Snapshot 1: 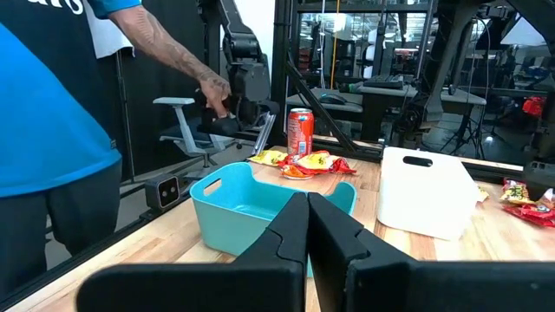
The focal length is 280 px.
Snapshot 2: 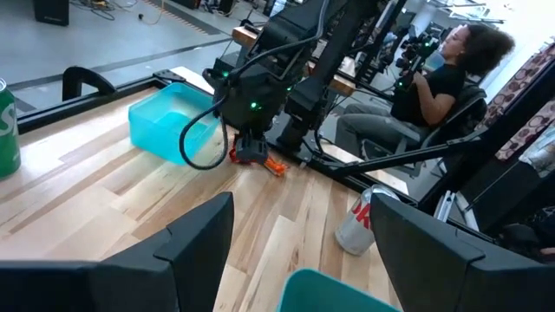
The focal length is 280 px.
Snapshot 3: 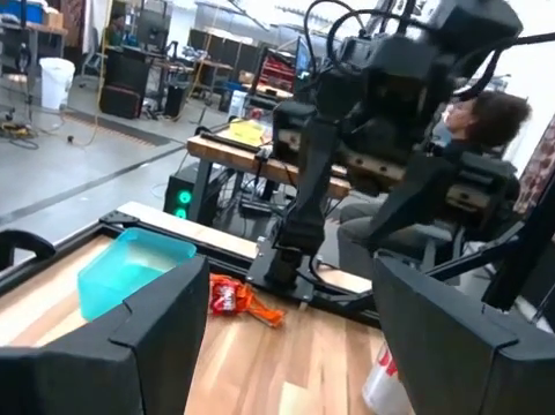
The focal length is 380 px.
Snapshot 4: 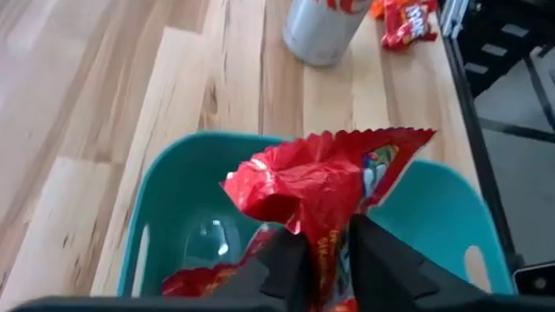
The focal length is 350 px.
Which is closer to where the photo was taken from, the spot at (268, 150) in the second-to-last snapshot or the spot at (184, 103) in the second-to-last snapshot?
the spot at (268, 150) in the second-to-last snapshot

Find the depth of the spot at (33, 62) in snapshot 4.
27.6 cm

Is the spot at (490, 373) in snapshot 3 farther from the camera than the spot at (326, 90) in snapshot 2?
no

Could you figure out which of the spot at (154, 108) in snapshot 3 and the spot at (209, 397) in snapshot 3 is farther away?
the spot at (154, 108) in snapshot 3

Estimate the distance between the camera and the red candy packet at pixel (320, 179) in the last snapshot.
9.2 cm

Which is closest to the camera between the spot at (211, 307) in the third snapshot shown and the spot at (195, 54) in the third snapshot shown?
the spot at (211, 307) in the third snapshot shown

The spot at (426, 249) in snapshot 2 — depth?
7.3 cm

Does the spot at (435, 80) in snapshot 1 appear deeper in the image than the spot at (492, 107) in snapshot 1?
no

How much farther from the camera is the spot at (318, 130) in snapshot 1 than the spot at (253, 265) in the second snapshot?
50.9 cm

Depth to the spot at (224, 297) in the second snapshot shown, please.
35.2 cm

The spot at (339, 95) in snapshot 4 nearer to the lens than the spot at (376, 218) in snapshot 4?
no

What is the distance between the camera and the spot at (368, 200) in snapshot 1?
53.4 cm

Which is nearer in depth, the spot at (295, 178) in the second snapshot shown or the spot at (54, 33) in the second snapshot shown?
the spot at (295, 178) in the second snapshot shown

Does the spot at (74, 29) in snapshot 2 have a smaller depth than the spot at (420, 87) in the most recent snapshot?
no

